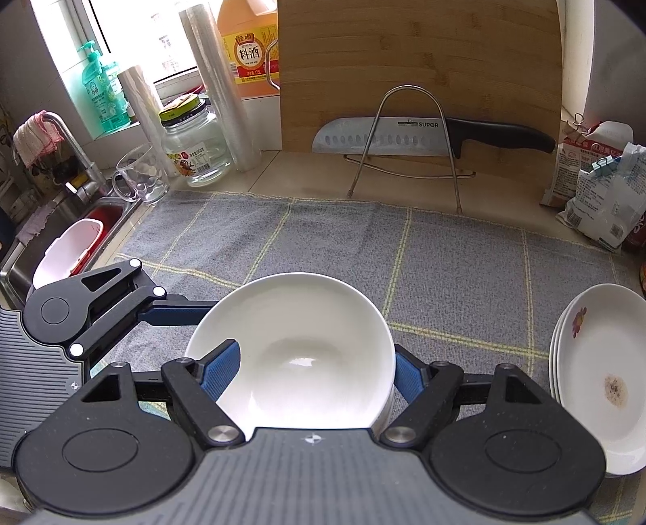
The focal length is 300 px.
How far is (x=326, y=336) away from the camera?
0.162 metres

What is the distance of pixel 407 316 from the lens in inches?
10.60

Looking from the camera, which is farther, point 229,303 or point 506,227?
point 506,227

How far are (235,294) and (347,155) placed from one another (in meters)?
0.283

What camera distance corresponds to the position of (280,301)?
0.537 ft

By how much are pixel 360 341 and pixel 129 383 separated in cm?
10.7

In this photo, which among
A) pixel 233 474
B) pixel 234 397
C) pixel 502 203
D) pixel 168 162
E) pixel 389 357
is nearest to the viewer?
pixel 233 474

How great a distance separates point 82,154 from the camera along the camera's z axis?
51.3 cm

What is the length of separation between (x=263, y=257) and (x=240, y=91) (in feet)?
1.015

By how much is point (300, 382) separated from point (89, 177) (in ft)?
2.390

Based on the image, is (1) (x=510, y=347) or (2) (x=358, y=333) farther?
(1) (x=510, y=347)

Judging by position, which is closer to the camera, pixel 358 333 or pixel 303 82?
pixel 358 333

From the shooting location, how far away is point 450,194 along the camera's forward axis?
0.356 meters

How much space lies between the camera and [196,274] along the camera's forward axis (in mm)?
348

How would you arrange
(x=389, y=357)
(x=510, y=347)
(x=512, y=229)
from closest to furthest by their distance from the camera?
(x=389, y=357)
(x=510, y=347)
(x=512, y=229)

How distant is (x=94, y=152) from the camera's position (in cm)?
67.7

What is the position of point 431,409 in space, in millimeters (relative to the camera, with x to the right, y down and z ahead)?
(30, 34, 66)

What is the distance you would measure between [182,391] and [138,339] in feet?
0.969

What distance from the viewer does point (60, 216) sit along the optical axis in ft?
2.430

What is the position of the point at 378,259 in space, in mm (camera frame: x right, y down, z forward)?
(70, -17, 316)

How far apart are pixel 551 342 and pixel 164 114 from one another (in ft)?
1.875

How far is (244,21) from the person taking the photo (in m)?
0.324

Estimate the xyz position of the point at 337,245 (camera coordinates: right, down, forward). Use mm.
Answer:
(29, -33, 337)
